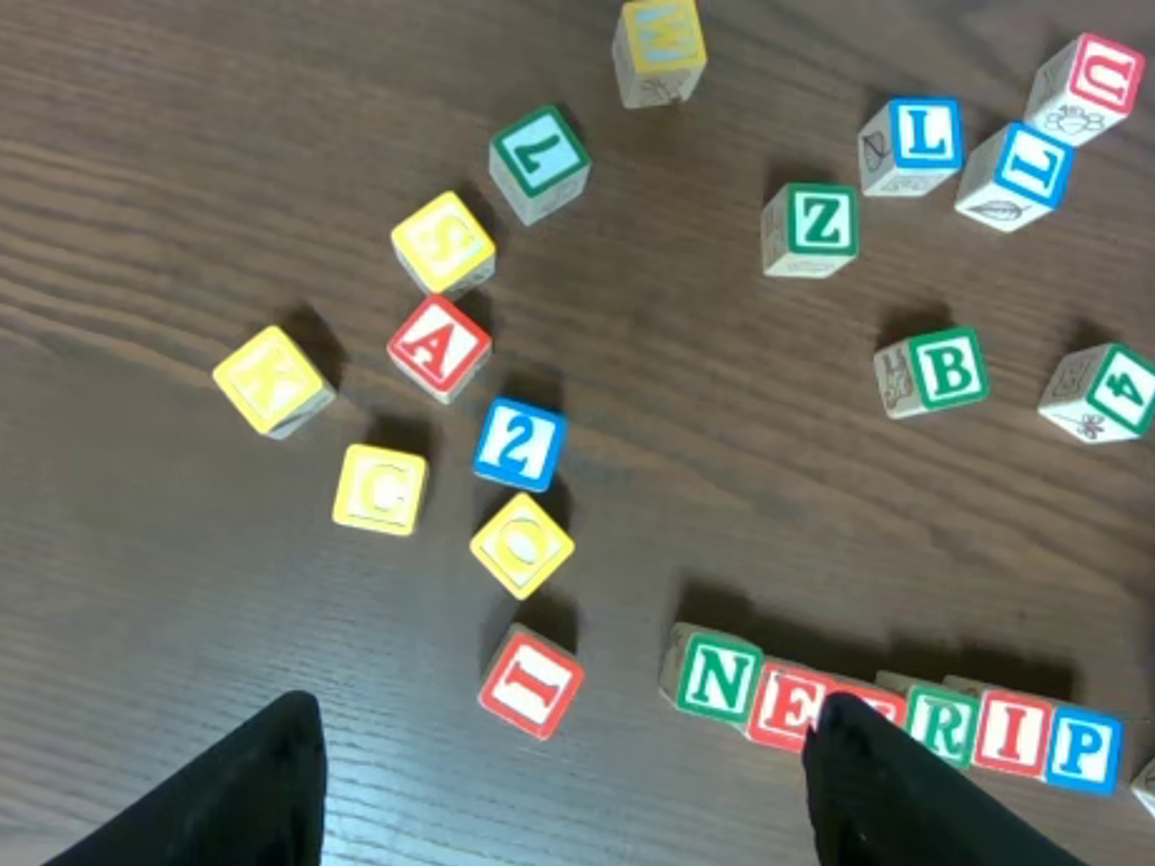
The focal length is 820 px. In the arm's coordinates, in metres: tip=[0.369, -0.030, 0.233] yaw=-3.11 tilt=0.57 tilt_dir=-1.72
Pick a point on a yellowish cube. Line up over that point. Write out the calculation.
Yellowish cube: pixel (279, 390)
Where the gripper would land: (488, 595)
Error right in the picture ≈ -0.081 m
Error up in the picture ≈ 0.077 m
Picture right, in the arm's axes = (cos(yaw), sin(yaw)) = (cos(-3.11), sin(-3.11)) = (-1.000, -0.032)
Picture up, in the arm's axes = (-sin(yaw), cos(yaw)) = (0.032, -1.000)
Move = error right × picture right + error up × picture up = -0.081 × (-1.000, -0.032) + 0.077 × (0.032, -1.000) = (0.083, -0.074) m
Goal = tip + move = (0.369, -0.030) + (0.083, -0.074) = (0.452, -0.104) m
Distance to move = √(0.083² + (-0.074)²) = 0.111 m
Lined up already (within 0.02 m)? 0.111 ≥ 0.02, so no
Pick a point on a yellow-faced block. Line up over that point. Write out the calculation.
Yellow-faced block: pixel (523, 543)
Where the gripper would land: (488, 595)
Error right in the picture ≈ 0.012 m
Error up in the picture ≈ 0.021 m
Picture right, in the arm's axes = (cos(yaw), sin(yaw)) = (cos(-3.11), sin(-3.11)) = (-1.000, -0.032)
Picture up, in the arm's axes = (-sin(yaw), cos(yaw)) = (0.032, -1.000)
Move = error right × picture right + error up × picture up = 0.012 × (-1.000, -0.032) + 0.021 × (0.032, -1.000) = (-0.011, -0.021) m
Goal = tip + move = (0.369, -0.030) + (-0.011, -0.021) = (0.358, -0.051) m
Distance to move = √((-0.011)² + (-0.021)²) = 0.024 m
Lined up already (within 0.02 m)? 0.024 ≥ 0.02, so no
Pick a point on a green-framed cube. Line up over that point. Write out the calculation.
Green-framed cube: pixel (814, 212)
Where the gripper would land: (488, 595)
Error right in the picture ≈ 0.126 m
Error up in the picture ≈ 0.155 m
Picture right, in the arm's axes = (cos(yaw), sin(yaw)) = (cos(-3.11), sin(-3.11)) = (-1.000, -0.032)
Picture up, in the arm's axes = (-sin(yaw), cos(yaw)) = (0.032, -1.000)
Move = error right × picture right + error up × picture up = 0.126 × (-1.000, -0.032) + 0.155 × (0.032, -1.000) = (-0.121, -0.159) m
Goal = tip + move = (0.369, -0.030) + (-0.121, -0.159) = (0.248, -0.189) m
Distance to move = √((-0.121)² + (-0.159)²) = 0.200 m
Lined up already (within 0.02 m)? 0.200 ≥ 0.02, so no
